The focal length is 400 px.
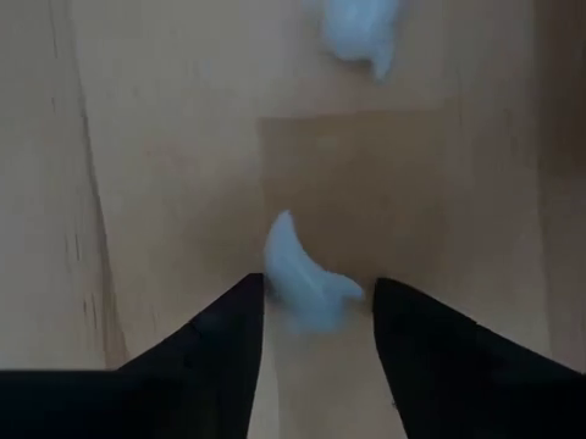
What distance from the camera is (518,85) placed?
0.092m

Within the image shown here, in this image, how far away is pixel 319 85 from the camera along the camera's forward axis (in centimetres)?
9.5

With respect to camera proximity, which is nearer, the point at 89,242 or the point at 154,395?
the point at 154,395

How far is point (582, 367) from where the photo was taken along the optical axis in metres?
0.104

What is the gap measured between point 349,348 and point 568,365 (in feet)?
0.185

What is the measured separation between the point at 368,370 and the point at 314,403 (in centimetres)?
1.8

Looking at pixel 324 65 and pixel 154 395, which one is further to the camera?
pixel 324 65

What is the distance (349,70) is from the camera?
9.4 cm

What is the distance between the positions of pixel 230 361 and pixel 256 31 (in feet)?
0.243

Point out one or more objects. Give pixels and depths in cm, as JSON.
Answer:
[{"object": "small white trinket", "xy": [303, 274], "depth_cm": 10.4}]

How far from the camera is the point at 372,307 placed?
10.4 centimetres

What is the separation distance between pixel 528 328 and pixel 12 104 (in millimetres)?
146

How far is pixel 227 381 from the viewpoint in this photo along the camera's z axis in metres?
0.064

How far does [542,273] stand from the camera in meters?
0.100

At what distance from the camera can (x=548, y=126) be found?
0.093 metres

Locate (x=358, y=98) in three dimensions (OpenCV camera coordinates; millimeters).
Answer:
(16, -29, 95)

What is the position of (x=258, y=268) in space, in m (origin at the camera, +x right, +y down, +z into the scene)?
(-0.009, 0.013, 0.105)

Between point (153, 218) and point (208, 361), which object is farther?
point (153, 218)
